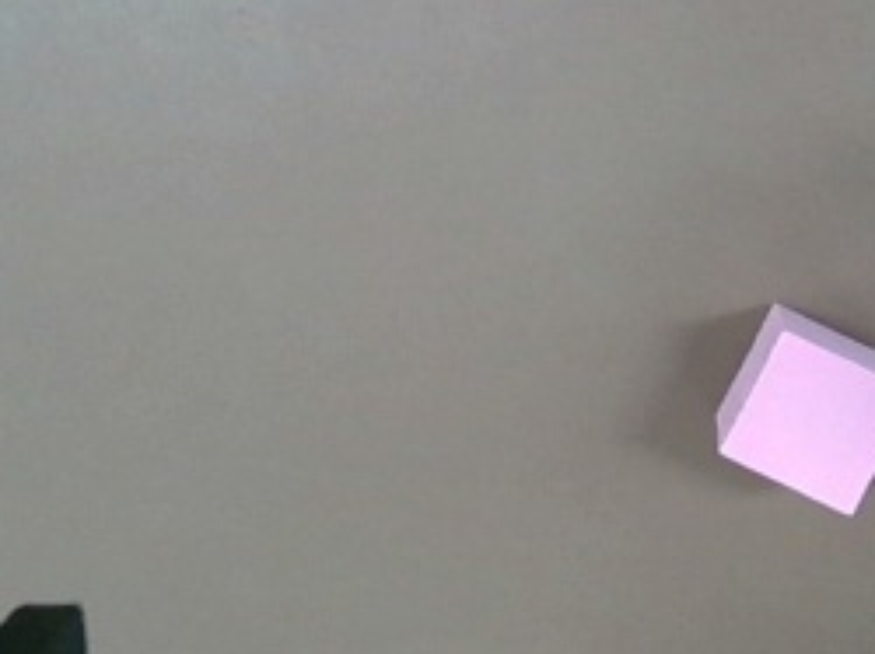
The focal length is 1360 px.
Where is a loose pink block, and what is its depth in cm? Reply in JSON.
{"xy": [813, 414], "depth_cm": 56.8}
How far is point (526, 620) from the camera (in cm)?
64.5
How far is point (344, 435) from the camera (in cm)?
64.0
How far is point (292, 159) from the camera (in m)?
0.627
